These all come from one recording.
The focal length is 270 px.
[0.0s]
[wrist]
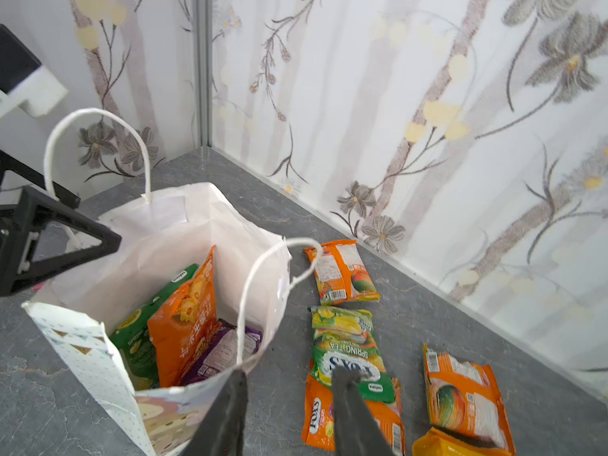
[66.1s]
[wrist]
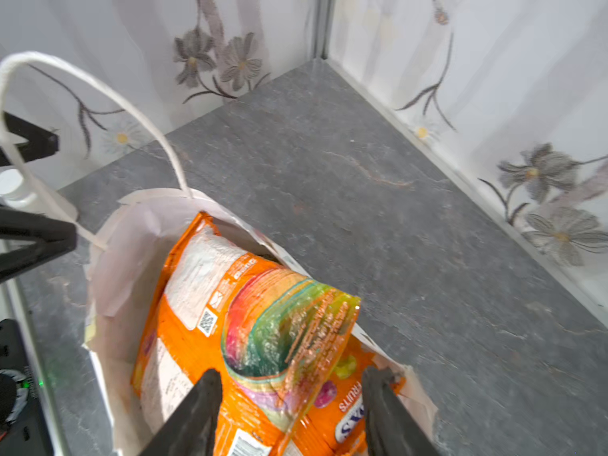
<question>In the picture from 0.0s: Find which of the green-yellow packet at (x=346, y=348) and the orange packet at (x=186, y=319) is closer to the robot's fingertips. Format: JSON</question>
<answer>{"result": "orange packet"}</answer>
